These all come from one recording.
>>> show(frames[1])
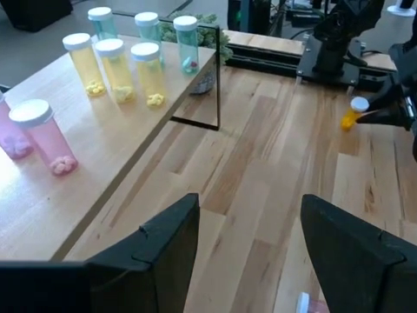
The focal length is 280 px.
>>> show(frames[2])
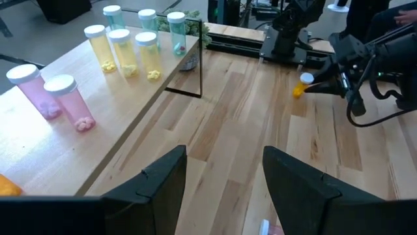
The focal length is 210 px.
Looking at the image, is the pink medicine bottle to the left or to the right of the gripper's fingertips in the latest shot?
Left.
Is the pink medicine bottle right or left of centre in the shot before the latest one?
Left.
